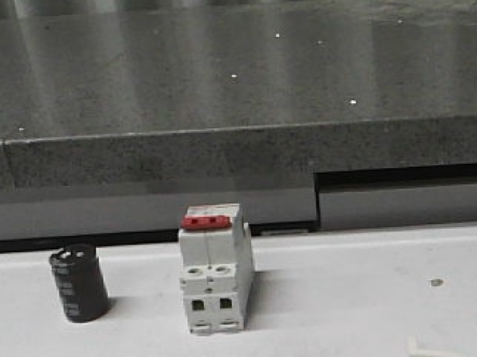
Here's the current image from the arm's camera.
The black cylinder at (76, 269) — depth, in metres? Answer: 0.478 metres.
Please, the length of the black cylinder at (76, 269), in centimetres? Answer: 5.3 centimetres.
